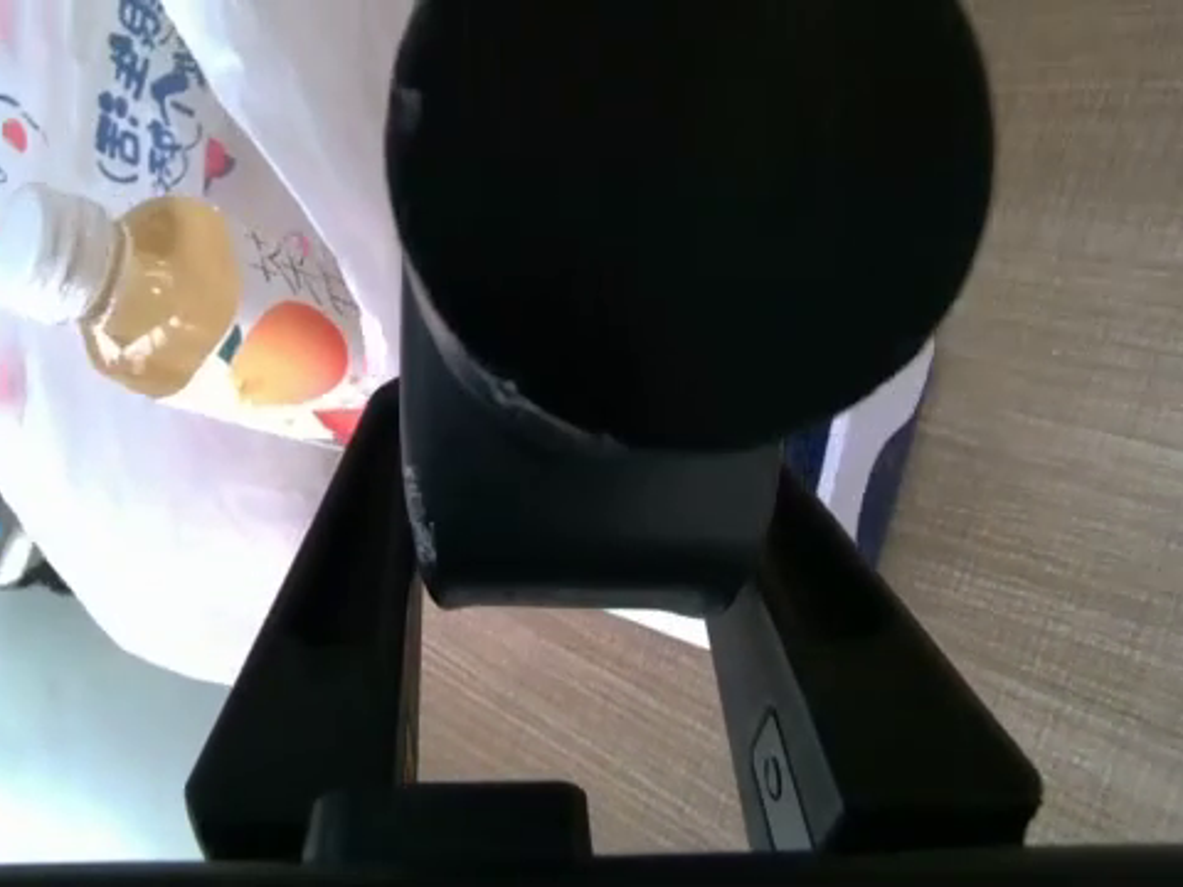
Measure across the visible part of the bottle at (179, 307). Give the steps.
Physical size ≈ 6.4 cm
Opposite edges: (150, 397), (213, 208)
Size in pixels = √((213 − 150)² + (397 − 208)²) = 199 px
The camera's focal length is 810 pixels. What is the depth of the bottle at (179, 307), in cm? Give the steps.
Depth = focal length × physical size ÷ size in pixels = 810 × 6.4 ÷ 199 = 26.1 cm
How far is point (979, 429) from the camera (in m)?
0.231
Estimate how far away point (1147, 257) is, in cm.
21.7
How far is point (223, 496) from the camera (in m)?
0.319
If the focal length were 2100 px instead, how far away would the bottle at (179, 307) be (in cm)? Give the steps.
Depth = focal length × physical size ÷ size in pixels = 2100 × 6.4 ÷ 199 = 67.5 cm
